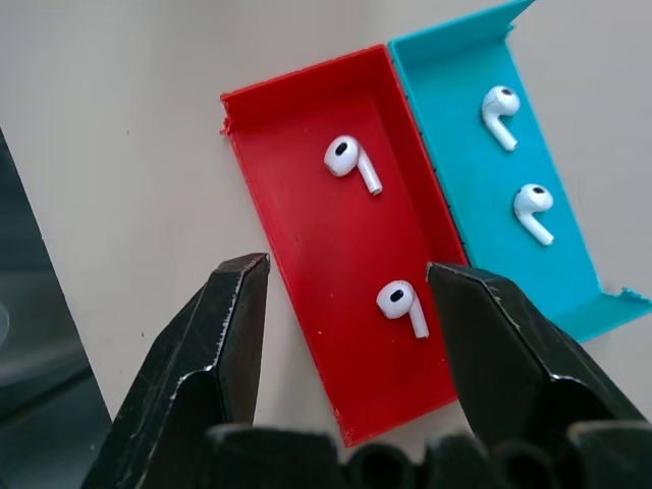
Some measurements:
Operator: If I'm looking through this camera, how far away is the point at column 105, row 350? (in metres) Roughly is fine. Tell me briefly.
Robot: The point at column 105, row 350 appears at a camera distance of 0.18 metres.
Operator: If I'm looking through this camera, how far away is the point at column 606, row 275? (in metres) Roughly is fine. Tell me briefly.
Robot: The point at column 606, row 275 appears at a camera distance of 0.20 metres.
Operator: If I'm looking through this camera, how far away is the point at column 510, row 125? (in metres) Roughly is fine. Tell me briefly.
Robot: The point at column 510, row 125 appears at a camera distance of 0.20 metres.
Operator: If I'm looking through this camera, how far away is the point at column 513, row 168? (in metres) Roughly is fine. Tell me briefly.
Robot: The point at column 513, row 168 appears at a camera distance of 0.20 metres.
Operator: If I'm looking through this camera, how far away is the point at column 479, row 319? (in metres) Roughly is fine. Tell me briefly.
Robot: The point at column 479, row 319 appears at a camera distance of 0.08 metres.
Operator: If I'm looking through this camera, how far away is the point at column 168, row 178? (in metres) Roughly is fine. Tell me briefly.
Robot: The point at column 168, row 178 appears at a camera distance of 0.18 metres.
